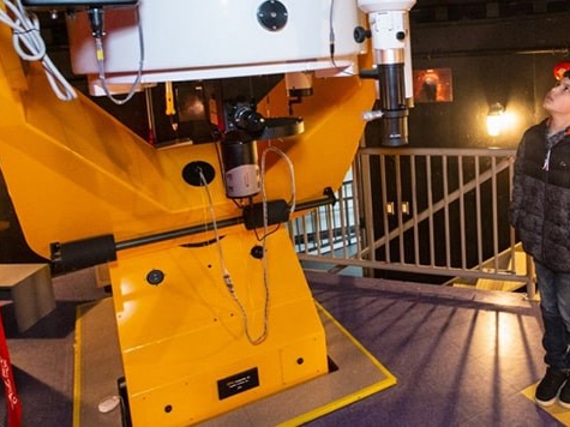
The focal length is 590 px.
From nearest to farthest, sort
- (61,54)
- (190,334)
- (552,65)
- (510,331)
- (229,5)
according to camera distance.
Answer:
(229,5), (190,334), (510,331), (61,54), (552,65)

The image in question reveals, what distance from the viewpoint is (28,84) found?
1.88m

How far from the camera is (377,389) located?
8.99 ft

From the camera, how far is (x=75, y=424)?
2.63m

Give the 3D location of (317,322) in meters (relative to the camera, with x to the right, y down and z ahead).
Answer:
(0.15, 0.51, 2.82)

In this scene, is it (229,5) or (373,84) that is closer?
(229,5)

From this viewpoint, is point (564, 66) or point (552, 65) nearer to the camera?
point (564, 66)

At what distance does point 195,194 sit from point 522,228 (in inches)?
56.3

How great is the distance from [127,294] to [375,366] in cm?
124

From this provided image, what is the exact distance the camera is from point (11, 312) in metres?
4.01

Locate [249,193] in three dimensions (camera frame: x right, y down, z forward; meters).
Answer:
(-0.13, -0.07, 2.20)

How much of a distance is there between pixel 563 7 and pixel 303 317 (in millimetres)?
4095

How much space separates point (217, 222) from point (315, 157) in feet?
1.68

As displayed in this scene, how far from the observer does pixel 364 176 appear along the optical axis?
4108 mm

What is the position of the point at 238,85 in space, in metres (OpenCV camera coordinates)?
(-0.16, -0.44, 2.03)

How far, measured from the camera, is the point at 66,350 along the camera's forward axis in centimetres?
344

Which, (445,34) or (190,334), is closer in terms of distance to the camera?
(190,334)

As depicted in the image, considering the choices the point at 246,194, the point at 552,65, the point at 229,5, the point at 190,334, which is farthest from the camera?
the point at 552,65

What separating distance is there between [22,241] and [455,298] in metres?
3.29

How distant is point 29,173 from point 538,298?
2.92 metres

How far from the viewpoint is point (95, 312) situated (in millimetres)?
3920

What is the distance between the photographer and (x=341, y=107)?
251 centimetres

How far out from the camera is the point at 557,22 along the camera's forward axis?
5.26 metres
